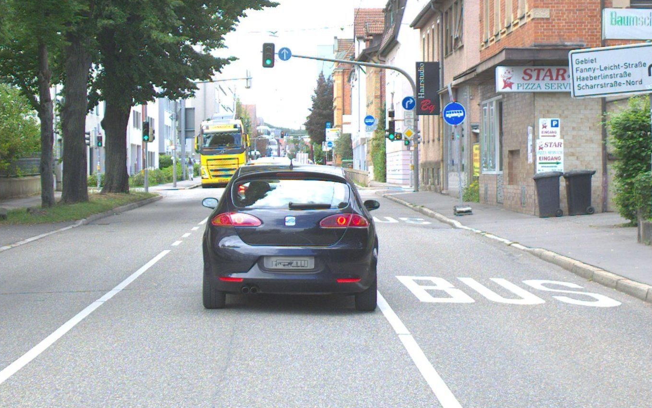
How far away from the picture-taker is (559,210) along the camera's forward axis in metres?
38.6

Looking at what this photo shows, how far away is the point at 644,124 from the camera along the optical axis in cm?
3246

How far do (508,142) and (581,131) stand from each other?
705 cm

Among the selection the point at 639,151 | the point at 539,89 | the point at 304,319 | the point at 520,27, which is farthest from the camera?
the point at 520,27

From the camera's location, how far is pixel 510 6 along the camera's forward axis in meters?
46.6

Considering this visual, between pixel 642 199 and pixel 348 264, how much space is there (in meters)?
18.4

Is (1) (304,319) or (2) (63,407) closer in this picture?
(2) (63,407)

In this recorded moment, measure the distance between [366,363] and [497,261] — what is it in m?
12.3

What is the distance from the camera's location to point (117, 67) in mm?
56631

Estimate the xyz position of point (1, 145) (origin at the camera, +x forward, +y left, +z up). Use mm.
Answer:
(53910, 10724, 1912)

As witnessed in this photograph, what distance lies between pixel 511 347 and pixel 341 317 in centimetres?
251

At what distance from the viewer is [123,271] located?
21685 mm

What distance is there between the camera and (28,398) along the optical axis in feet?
34.5

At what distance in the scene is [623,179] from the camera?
39483 millimetres

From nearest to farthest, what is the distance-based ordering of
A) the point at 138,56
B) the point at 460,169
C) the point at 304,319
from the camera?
1. the point at 304,319
2. the point at 138,56
3. the point at 460,169

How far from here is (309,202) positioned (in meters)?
15.9

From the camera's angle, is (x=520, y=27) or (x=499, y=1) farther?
(x=499, y=1)

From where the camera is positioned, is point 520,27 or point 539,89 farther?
point 520,27

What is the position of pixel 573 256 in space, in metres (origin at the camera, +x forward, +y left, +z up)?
(24.16, -3.65, -0.77)

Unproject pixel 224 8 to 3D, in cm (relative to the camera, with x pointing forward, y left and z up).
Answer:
(6338, 393, 753)

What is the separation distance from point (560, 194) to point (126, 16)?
19.5 m

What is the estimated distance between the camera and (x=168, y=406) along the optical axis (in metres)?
9.99

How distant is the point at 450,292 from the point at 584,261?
532 centimetres
